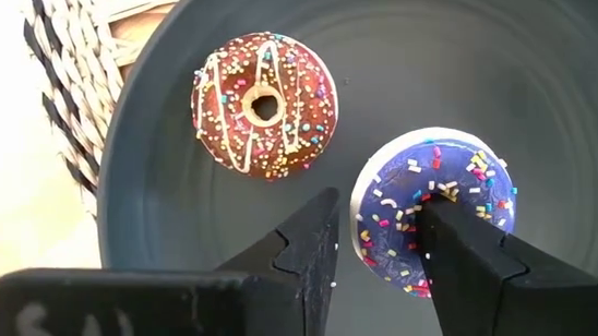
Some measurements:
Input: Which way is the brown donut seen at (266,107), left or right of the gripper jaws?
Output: Hmm, left.
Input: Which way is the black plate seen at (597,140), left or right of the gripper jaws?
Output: Hmm, right.
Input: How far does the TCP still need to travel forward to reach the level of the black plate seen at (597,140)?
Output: 31 mm more.
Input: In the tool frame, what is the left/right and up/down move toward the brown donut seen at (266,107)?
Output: You'd move 35 mm left and 26 mm up.
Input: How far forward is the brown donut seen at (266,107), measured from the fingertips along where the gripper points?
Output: 21 mm forward.
